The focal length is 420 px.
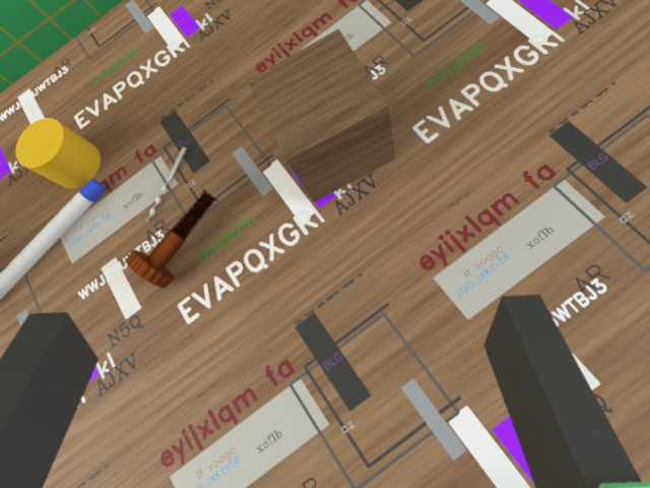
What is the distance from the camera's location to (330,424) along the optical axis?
8.74 inches

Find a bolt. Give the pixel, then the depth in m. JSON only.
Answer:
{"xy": [169, 245], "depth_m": 0.252}

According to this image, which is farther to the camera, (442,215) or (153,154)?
(153,154)

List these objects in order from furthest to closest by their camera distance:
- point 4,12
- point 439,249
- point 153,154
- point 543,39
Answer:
point 4,12 → point 153,154 → point 543,39 → point 439,249

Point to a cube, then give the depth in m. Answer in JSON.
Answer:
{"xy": [325, 115], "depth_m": 0.210}

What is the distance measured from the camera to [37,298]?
285 mm

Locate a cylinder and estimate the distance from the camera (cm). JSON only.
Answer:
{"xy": [58, 154], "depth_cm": 27.3}

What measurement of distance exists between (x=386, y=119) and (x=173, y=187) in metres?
0.154

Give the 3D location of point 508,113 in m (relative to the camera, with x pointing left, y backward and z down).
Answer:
(-0.108, -0.250, -0.077)

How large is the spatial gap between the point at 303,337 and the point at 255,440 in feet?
0.198

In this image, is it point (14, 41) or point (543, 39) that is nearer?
point (543, 39)

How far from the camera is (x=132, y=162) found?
0.300 meters

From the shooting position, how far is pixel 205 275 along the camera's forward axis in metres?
0.262

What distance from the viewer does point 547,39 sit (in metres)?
0.258

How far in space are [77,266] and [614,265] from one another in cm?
32.2

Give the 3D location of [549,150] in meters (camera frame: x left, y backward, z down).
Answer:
(-0.127, -0.238, -0.052)

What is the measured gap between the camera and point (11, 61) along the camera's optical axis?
592 mm

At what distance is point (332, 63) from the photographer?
218mm

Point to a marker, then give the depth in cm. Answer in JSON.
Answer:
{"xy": [49, 235], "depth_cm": 28.5}

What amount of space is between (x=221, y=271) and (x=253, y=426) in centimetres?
9.1

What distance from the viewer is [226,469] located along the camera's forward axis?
0.227 meters
